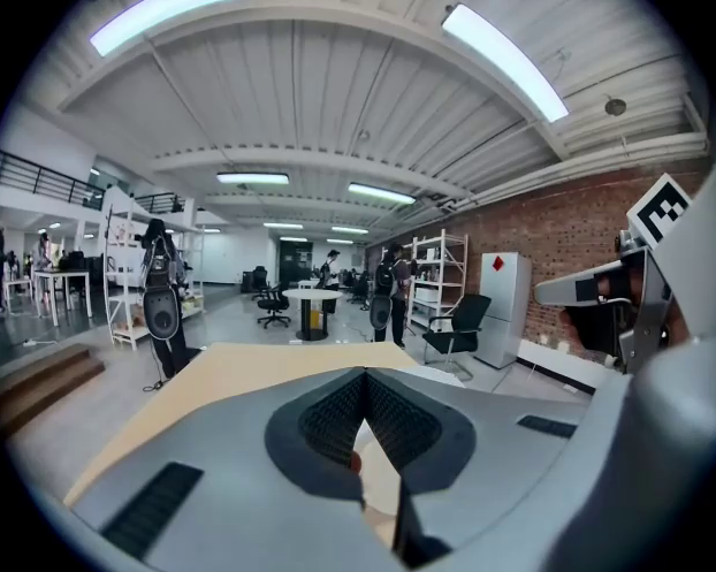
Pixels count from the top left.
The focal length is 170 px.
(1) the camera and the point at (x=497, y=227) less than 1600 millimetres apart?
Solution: no
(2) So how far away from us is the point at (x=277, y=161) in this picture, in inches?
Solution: 79.0 inches
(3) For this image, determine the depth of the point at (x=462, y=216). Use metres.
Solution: 2.945 metres
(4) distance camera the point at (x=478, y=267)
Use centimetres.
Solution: 261.6 centimetres
